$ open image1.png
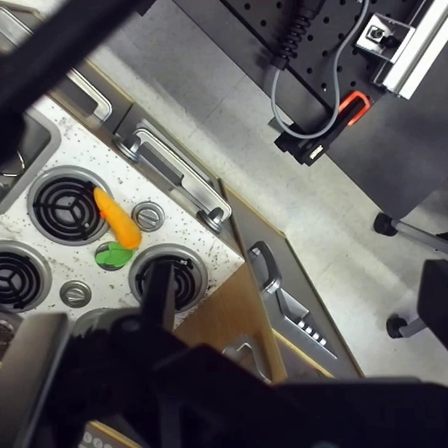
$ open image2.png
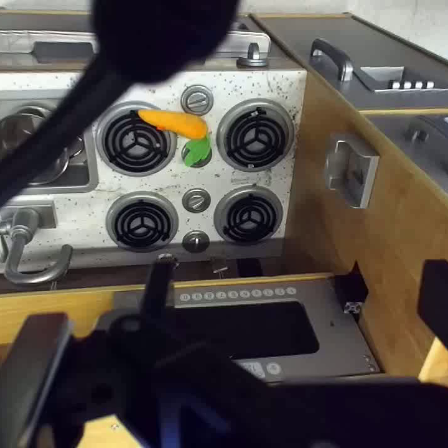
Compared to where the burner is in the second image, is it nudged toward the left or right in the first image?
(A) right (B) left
(B)
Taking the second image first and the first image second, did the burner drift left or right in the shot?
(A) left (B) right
(A)
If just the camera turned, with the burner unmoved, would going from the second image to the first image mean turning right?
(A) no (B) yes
(B)
